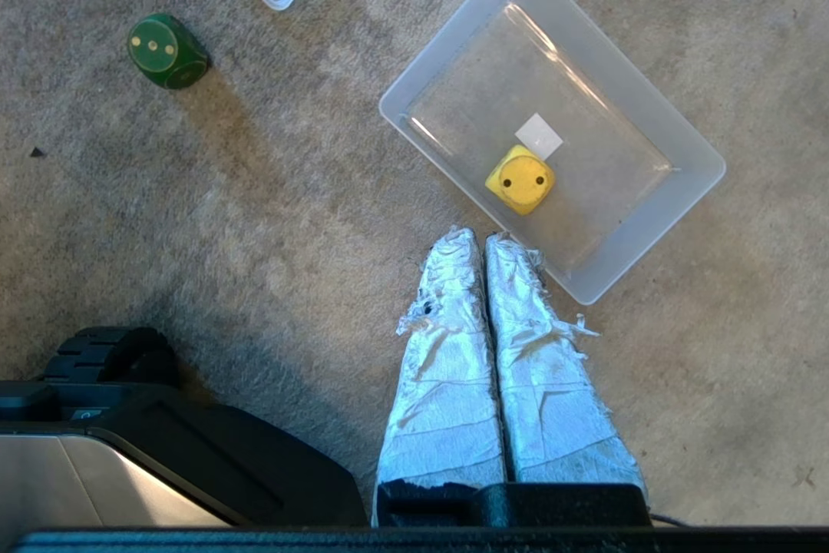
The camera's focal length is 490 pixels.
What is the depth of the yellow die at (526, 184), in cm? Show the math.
Physical span ≈ 5.3 cm
Edge pixels: (500, 162), (543, 199)
Span in pixels = √((543 − 500)² + (199 − 162)²) = 57 px
Depth = focal length × physical span / span in pixels = 490 × 5.3 / 57 = 45.6 cm
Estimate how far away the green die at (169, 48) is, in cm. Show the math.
Physical span ≈ 5.6 cm
Edge pixels: (145, 74), (188, 30)
Span in pixels = √((188 − 145)² + (74 − 30)²) = 62 px
Depth = focal length × physical span / span in pixels = 490 × 5.6 / 62 = 44.3 cm
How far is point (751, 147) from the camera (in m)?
0.498
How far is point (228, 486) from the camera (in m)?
0.343
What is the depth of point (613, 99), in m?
0.484
